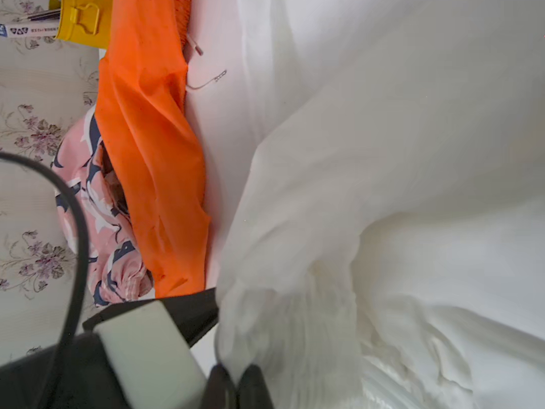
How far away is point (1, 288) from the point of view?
22.75 inches

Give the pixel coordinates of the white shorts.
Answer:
(296, 350)

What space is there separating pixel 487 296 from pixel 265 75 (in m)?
0.217

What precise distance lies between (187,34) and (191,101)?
72mm

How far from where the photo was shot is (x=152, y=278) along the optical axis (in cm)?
49.2

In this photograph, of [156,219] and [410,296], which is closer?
[410,296]

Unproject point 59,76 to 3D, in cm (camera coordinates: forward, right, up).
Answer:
(64.6, -44.4, 24.9)

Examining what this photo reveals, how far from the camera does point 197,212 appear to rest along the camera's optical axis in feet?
1.214

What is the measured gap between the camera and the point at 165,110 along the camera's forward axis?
1.216 ft

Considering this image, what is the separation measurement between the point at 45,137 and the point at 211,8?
1.610ft

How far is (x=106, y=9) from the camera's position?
46.9cm

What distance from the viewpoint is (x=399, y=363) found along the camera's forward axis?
0.762 feet

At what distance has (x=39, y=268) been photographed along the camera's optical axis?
0.622m

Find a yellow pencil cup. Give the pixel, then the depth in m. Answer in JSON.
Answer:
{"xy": [83, 17], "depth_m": 0.454}

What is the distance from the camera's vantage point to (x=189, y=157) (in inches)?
14.59

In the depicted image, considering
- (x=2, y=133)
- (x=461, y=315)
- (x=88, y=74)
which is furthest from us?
(x=88, y=74)

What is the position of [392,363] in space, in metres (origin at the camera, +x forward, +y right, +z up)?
(0.235, 0.074, -0.094)

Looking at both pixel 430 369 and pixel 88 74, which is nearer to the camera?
pixel 430 369

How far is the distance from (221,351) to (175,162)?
0.297 m
